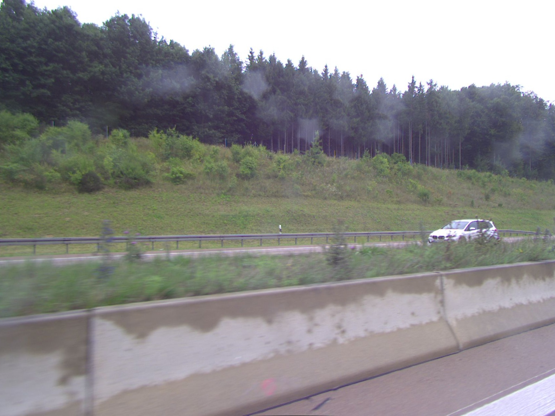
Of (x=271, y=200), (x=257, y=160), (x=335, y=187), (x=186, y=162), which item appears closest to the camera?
(x=271, y=200)

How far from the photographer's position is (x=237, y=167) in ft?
132

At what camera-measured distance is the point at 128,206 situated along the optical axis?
26795 millimetres

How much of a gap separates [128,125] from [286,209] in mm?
26632

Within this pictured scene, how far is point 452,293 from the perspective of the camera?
398cm

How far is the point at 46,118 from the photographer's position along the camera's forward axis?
41361 millimetres

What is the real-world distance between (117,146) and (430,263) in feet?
106

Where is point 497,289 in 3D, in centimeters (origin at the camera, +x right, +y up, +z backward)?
(295, -105, -439)

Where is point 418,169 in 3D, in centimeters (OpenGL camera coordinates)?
(2487, 655, -5868)

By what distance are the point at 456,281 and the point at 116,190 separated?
29353 millimetres

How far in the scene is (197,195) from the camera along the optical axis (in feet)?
104

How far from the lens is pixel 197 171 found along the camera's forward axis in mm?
36505

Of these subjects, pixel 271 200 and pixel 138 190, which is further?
pixel 271 200

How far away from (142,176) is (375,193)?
27.2m

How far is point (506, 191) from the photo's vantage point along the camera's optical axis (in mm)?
63800

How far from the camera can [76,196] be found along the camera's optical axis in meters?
26.6

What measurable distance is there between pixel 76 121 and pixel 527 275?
3984 cm

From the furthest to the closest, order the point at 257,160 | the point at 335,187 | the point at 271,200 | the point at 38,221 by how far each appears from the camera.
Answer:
the point at 257,160 → the point at 335,187 → the point at 271,200 → the point at 38,221

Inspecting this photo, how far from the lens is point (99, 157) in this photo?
31.0m

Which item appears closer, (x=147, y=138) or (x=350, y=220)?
(x=350, y=220)

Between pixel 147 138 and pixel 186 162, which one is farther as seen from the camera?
pixel 147 138

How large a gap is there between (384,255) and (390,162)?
2188 inches

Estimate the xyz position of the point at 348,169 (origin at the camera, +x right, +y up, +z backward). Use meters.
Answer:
(10.95, 5.67, -51.93)
